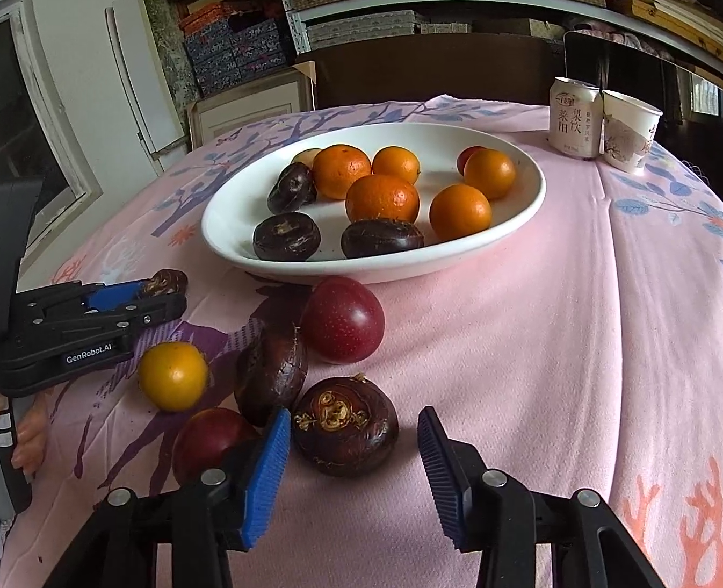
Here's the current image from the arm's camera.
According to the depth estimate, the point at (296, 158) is 27.2 cm from the camera.
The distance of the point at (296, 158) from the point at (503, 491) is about 28.2 cm.
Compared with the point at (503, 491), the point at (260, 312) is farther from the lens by 13.0 cm.
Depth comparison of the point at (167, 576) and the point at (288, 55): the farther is the point at (288, 55).
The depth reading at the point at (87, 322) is 12.5 cm.
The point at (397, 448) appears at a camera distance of 11.9 cm.
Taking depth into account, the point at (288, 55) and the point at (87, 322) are 137.8 cm apart.
